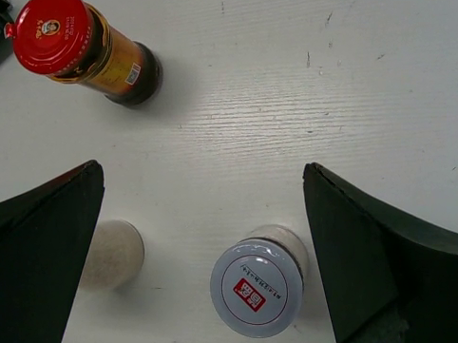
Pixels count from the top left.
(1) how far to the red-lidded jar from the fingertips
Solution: Around 17.3 centimetres, I'd say.
